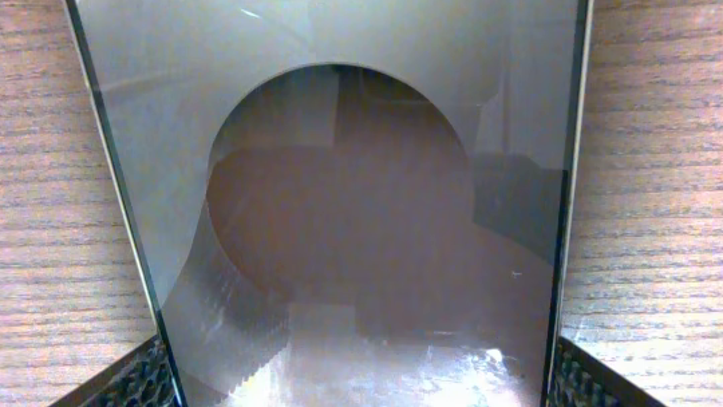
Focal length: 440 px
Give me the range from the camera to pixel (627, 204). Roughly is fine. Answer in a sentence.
It's 82 mm away.
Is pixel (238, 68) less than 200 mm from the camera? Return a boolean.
True
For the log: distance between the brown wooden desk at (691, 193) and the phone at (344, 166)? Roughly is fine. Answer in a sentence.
It's about 66 mm.
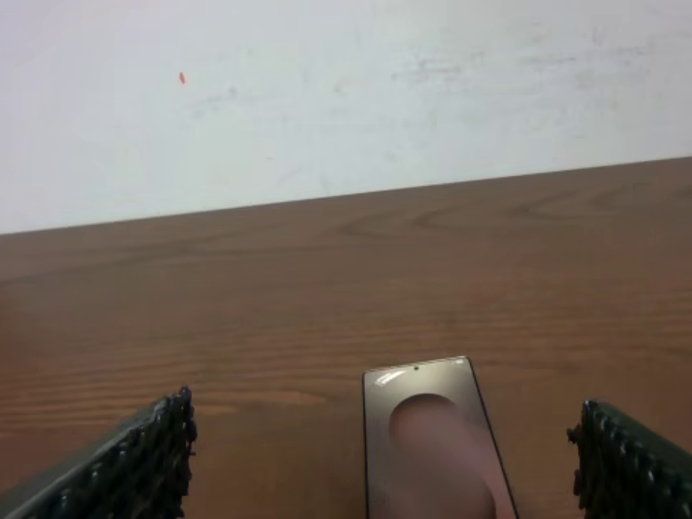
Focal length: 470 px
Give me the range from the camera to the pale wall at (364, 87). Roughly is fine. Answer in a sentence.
It's 556 mm away.
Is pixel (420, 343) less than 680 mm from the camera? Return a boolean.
True
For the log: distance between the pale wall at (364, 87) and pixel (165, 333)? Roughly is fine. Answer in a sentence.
It's about 349 mm.
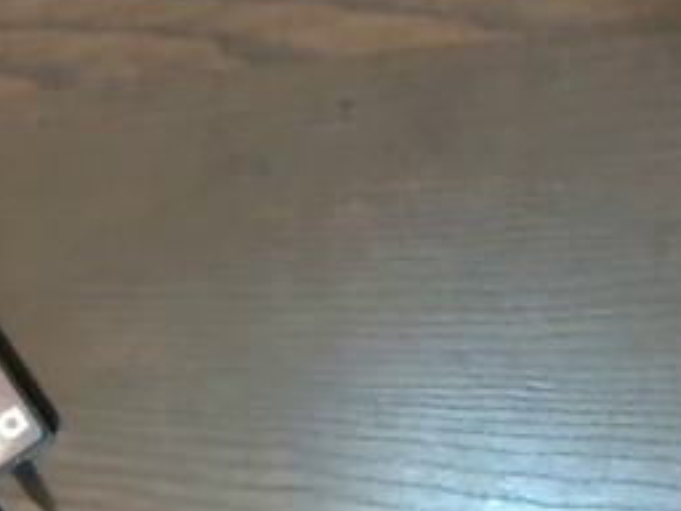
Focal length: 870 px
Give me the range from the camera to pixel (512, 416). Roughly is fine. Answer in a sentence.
It's 289 mm away.
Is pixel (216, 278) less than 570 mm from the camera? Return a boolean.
True
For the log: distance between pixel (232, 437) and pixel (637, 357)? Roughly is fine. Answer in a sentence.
It's about 152 mm.
